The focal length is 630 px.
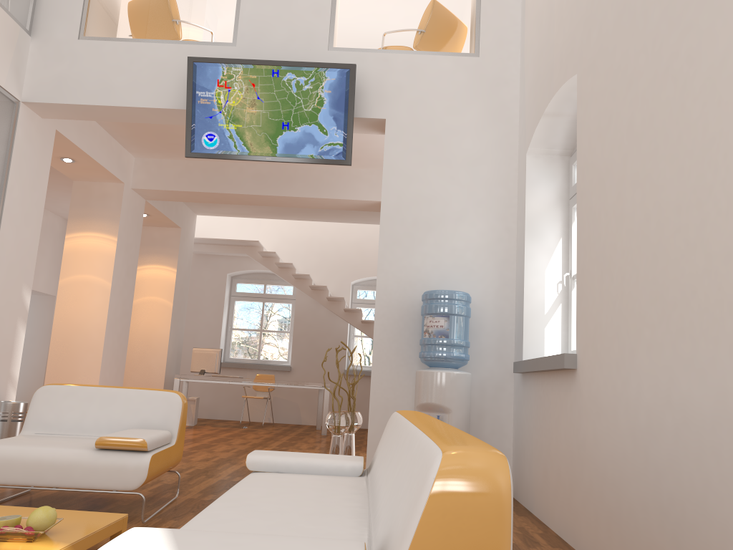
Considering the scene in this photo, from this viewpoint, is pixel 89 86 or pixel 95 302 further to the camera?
pixel 95 302

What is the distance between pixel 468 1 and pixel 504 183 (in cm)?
169

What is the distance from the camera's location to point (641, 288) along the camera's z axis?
102 inches

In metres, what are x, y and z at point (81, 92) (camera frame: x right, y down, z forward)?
(-2.46, -1.58, 5.48)

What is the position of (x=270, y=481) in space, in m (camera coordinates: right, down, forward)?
(-0.39, 0.83, 2.55)

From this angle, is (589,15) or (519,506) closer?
(589,15)

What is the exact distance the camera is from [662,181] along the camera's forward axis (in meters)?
2.45

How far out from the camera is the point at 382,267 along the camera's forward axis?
16.9ft

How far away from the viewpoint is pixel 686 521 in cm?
211

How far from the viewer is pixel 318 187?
784 centimetres

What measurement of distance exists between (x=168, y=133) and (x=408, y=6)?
3085 mm

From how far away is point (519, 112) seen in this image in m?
5.35

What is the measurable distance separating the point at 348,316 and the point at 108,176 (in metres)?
4.74

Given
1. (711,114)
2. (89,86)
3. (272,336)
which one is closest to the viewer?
(711,114)

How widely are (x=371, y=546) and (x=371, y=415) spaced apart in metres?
3.37

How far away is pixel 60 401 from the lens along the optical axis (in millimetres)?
3868

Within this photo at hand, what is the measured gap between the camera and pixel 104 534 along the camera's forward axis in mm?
2526

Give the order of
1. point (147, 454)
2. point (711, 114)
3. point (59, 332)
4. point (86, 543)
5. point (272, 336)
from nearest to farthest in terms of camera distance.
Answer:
point (711, 114)
point (86, 543)
point (147, 454)
point (59, 332)
point (272, 336)

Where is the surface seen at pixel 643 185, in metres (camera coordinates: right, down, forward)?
(1.15, -0.37, 2.63)

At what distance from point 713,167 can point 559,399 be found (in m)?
1.95

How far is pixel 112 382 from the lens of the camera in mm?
7662

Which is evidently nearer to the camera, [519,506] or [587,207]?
[587,207]

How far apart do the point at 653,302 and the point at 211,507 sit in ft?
5.86
